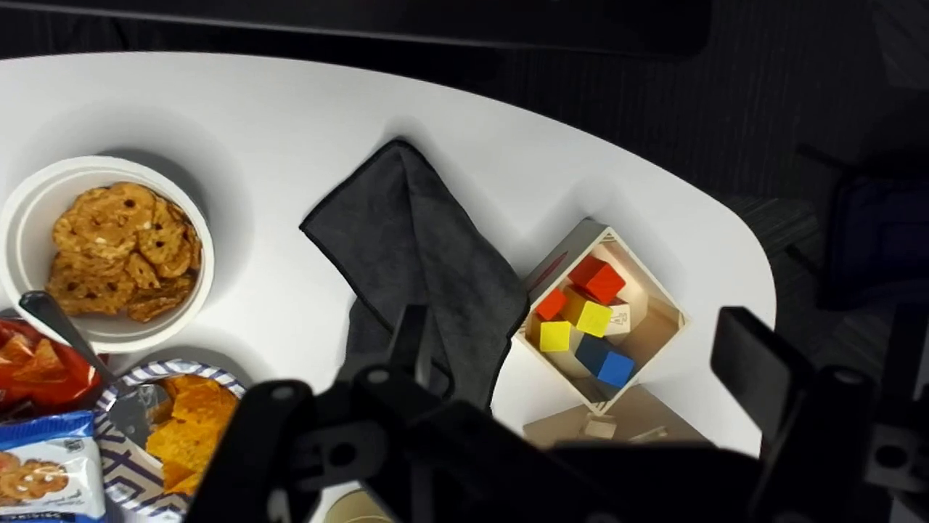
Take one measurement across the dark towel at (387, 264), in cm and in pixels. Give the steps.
Physical size: about 25.1 cm
Opposite edges: (331, 193), (491, 395)
Apparent size = sqrt((491 - 331)^2 + (395 - 193)^2) = 258 px
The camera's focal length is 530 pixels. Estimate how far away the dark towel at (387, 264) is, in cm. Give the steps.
Distance = focal length * physical size / apparent size = 530 * 25.1 / 258 = 51.6 cm
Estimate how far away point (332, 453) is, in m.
0.113
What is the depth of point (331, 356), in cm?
52.1
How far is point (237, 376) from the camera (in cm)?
50.9
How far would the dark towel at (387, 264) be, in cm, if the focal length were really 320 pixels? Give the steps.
Distance = focal length * physical size / apparent size = 320 * 25.1 / 258 = 31.1 cm
